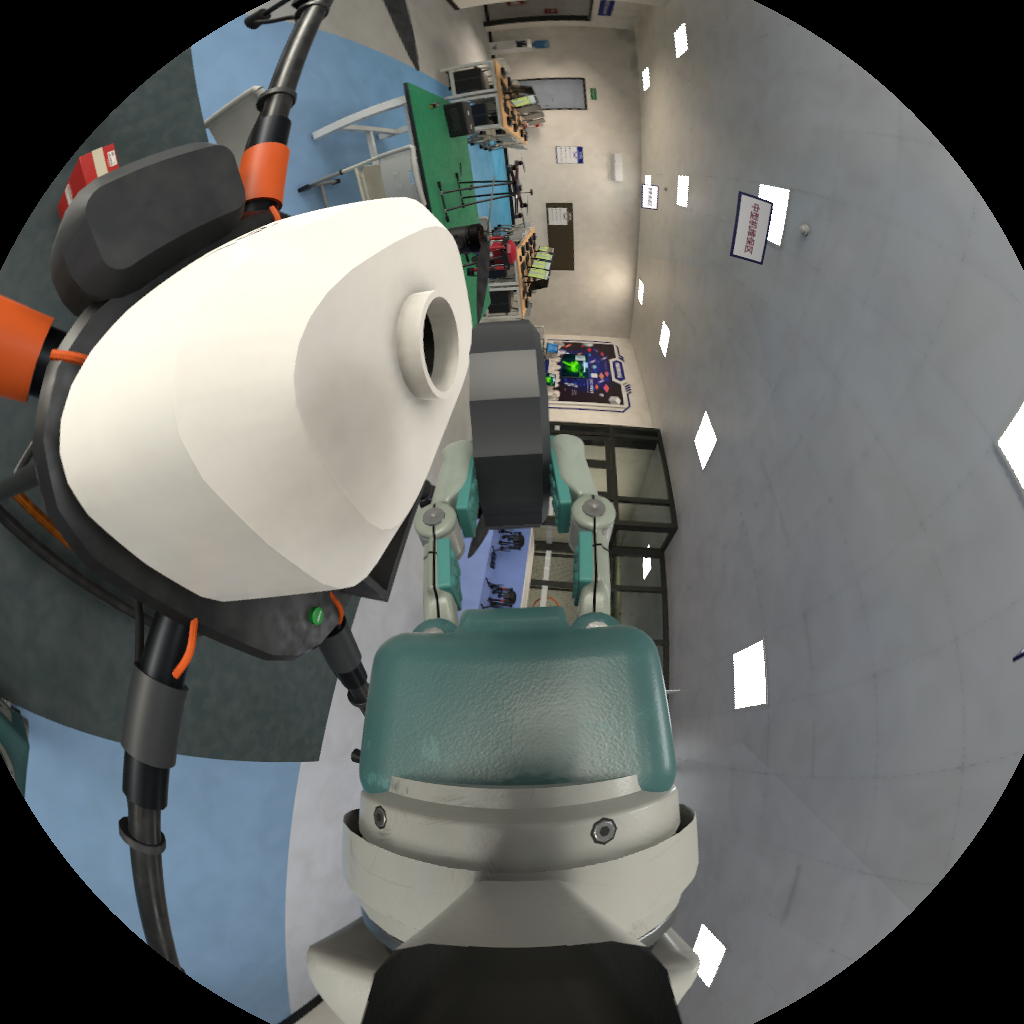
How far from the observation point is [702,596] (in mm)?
3711

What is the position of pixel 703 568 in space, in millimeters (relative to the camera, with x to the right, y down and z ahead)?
(2410, 711, 3793)

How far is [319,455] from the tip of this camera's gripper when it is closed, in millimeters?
86

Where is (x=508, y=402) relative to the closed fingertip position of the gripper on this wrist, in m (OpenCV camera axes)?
(-0.002, -0.020, -0.017)

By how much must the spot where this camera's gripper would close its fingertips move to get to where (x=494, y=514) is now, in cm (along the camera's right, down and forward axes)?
(-0.7, 1.5, 0.8)

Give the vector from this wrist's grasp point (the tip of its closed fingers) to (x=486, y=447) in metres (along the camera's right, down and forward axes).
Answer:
(-0.009, -0.007, -0.013)

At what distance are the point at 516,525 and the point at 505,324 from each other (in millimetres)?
84

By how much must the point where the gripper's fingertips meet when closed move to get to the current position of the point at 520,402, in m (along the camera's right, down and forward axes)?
(0.002, -0.020, -0.017)

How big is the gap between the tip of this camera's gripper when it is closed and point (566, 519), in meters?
0.03

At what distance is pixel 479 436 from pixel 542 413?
2.1 centimetres

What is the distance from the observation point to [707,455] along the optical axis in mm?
3833

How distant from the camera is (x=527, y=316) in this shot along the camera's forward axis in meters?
5.41

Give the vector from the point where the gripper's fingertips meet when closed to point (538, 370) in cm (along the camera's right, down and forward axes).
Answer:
(0.8, -3.2, -1.5)

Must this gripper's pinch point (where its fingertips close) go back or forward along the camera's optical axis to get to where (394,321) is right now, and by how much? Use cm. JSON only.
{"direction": "forward", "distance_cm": 5.7}

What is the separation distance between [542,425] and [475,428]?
0.02 metres

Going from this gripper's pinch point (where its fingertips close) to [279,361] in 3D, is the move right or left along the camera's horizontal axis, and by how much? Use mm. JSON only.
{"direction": "left", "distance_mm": 91}

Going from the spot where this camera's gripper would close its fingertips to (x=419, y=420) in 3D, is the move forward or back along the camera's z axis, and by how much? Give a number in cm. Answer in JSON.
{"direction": "forward", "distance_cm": 11.1}

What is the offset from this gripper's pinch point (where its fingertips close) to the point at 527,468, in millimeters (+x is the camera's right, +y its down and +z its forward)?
(4, 0, -9)

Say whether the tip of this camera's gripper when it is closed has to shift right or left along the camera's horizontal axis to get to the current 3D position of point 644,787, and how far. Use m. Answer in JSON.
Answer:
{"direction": "right", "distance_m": 0.020}

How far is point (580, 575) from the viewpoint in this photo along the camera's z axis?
8.1 centimetres
